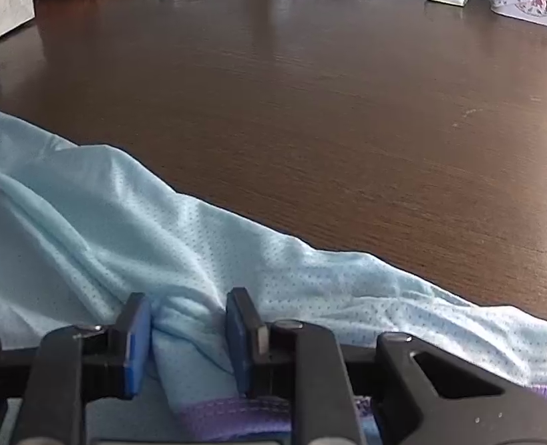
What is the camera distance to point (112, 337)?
96mm

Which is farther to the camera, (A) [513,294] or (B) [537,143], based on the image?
(B) [537,143]

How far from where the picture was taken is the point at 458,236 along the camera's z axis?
21.3 cm

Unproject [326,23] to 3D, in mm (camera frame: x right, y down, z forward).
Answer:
(57, -193, 459)

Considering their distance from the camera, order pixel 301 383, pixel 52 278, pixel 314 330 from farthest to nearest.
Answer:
pixel 52 278, pixel 314 330, pixel 301 383

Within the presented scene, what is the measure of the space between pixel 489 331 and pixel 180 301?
9.9 cm

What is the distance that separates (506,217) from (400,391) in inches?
6.84

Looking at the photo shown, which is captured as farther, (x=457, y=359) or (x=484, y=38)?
(x=484, y=38)

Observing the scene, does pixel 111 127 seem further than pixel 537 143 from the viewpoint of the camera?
Yes

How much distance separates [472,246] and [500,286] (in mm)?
25

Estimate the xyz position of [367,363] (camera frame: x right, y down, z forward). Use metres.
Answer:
(0.018, 0.027, 0.091)

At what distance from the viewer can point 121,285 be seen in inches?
6.33

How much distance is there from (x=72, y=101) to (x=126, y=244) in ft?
0.692

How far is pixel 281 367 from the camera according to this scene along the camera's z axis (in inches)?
3.72

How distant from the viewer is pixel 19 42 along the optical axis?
478mm

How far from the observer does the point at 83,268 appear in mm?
168

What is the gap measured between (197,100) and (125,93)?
6.0 centimetres

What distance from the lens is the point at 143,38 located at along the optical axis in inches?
17.66

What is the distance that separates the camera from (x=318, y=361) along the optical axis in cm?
8.5

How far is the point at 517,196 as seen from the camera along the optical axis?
0.234 meters

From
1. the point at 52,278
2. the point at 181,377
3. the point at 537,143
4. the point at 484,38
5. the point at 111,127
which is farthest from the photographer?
the point at 484,38

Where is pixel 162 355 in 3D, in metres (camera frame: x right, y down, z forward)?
(-0.031, 0.039, 0.138)

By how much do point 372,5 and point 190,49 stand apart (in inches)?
9.02
